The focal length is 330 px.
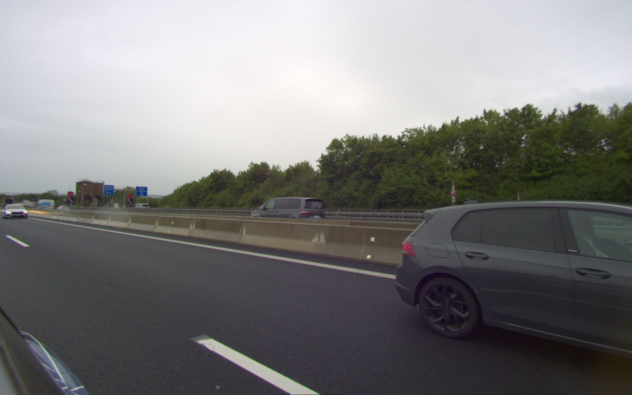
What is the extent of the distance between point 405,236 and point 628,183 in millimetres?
39624

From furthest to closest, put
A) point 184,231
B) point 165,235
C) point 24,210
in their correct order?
point 24,210 → point 165,235 → point 184,231

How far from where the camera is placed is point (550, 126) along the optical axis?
130 ft

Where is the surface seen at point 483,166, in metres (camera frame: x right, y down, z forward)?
(21.98, -3.70, 42.01)

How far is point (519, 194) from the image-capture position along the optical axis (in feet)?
124

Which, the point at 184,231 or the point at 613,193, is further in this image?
the point at 613,193

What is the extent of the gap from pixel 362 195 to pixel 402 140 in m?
10.4

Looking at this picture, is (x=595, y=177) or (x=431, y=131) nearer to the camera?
(x=595, y=177)

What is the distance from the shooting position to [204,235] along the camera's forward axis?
12.8m

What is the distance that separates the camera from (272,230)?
10295mm

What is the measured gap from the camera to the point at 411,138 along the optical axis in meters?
52.3

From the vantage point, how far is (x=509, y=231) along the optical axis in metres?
4.36

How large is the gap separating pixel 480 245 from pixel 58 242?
15130 millimetres

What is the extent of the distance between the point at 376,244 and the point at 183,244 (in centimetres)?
730

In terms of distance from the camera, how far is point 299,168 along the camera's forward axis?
7405 cm

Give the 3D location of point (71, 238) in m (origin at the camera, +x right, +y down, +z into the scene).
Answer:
(-10.42, 1.79, 14.30)

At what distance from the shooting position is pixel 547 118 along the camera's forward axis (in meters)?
39.4

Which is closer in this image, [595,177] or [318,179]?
[595,177]

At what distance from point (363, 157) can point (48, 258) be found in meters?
51.1

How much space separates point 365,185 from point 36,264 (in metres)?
48.2

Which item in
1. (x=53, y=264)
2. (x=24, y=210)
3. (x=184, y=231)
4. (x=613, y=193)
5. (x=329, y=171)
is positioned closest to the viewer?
(x=53, y=264)

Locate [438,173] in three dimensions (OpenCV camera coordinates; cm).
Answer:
(1698, -293, 4377)

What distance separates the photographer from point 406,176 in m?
47.2
